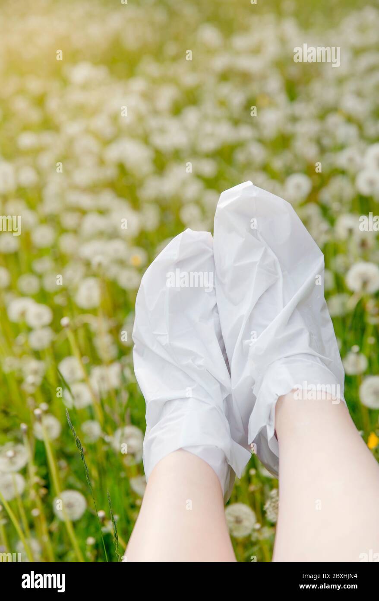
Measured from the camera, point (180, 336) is 120 cm away.
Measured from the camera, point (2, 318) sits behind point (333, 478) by 56 cm.
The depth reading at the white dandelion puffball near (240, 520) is 114 cm.
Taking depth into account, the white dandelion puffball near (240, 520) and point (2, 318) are 60 cm apart.
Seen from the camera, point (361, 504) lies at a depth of 93 cm.
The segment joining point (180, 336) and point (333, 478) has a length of 33 cm.
